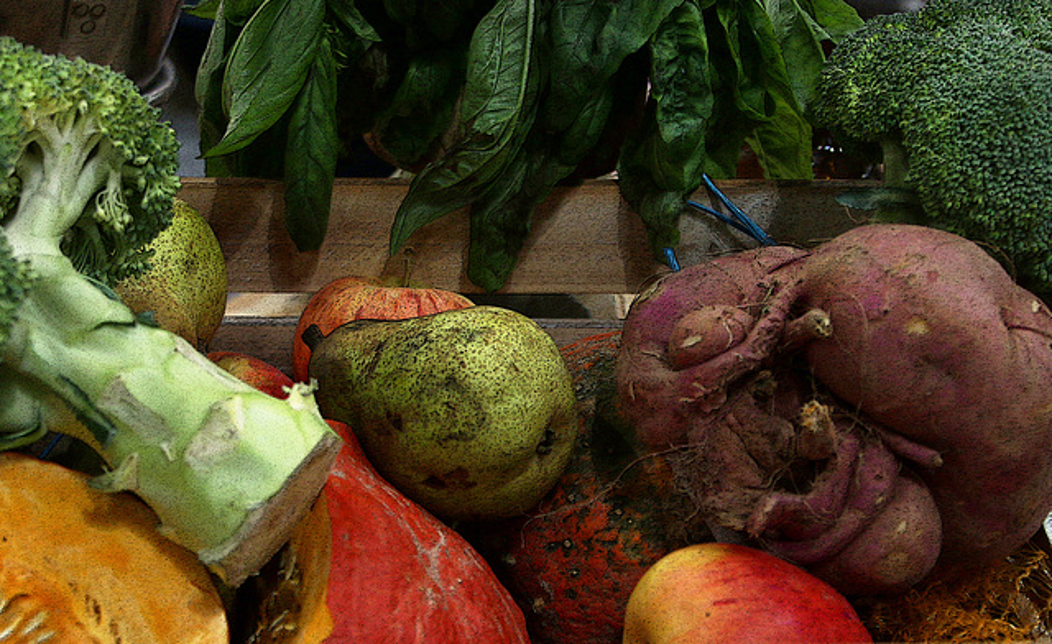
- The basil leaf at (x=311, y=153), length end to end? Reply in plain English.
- around 85 millimetres
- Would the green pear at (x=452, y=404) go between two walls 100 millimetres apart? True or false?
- true
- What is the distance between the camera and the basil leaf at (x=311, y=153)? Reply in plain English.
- Looks like 403 millimetres.
